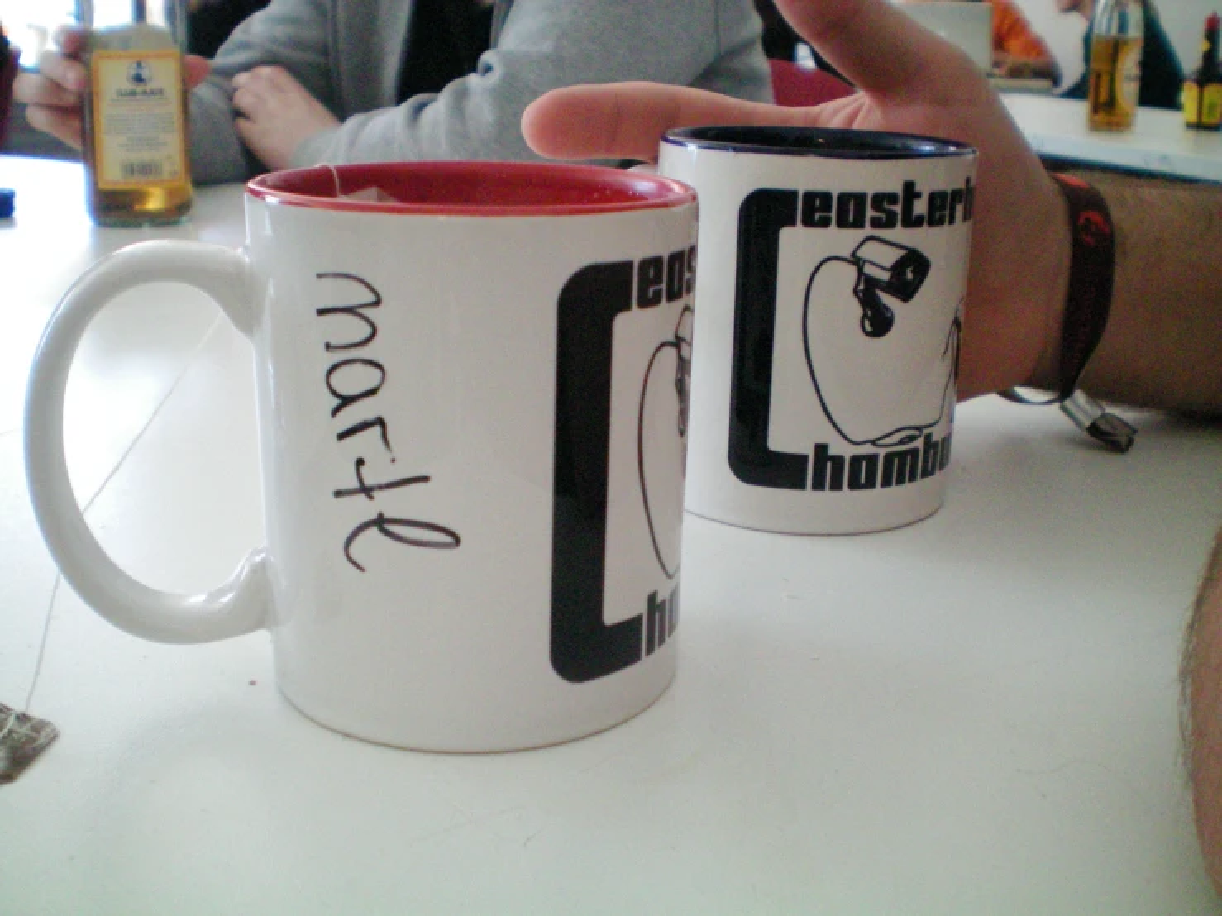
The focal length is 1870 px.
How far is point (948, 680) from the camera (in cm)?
36.7
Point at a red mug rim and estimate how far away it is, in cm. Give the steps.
Pixel: (472, 187)
Endpoints: (247, 187), (693, 190)
Size in the image = sqrt((693 - 247)^2 + (190 - 187)^2) = 446 px
Physical size: about 8.8 cm
Depth = focal length * physical size / size in the image = 1870 * 8.8 / 446 = 36.9 cm
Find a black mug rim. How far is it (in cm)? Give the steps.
Pixel: (814, 141)
Endpoints: (662, 138), (973, 147)
Size in the image = sqrt((973 - 662)^2 + (147 - 138)^2) = 311 px
Physical size: about 7.7 cm
Depth = focal length * physical size / size in the image = 1870 * 7.7 / 311 = 46.3 cm
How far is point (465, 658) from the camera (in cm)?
32.6
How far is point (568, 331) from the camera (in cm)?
31.7
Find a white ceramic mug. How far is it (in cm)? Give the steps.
Pixel: (434, 445)
Endpoints: (434, 162), (439, 748)
Size in the image = sqrt((439 - 434)^2 + (748 - 162)^2) = 586 px
Physical size: about 10.2 cm
Depth = focal length * physical size / size in the image = 1870 * 10.2 / 586 = 32.5 cm
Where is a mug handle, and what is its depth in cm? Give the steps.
Pixel: (52, 460)
Endpoints: (121, 252), (147, 639)
Size in the image = sqrt((147 - 121)^2 + (639 - 252)^2) = 388 px
Physical size: about 6.9 cm
Depth = focal length * physical size / size in the image = 1870 * 6.9 / 388 = 33.3 cm
